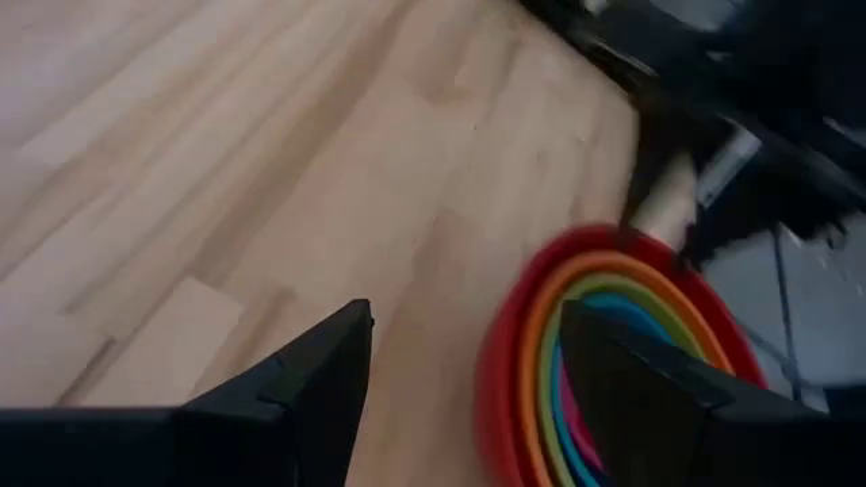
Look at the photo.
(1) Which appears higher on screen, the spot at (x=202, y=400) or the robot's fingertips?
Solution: The robot's fingertips.
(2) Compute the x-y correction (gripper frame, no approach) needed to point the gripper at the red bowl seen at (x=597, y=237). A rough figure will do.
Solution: Right by 11 centimeters, down by 5 centimeters.
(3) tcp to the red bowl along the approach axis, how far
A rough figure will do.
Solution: 21 centimeters.
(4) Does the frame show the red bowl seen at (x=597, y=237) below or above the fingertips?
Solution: Above.
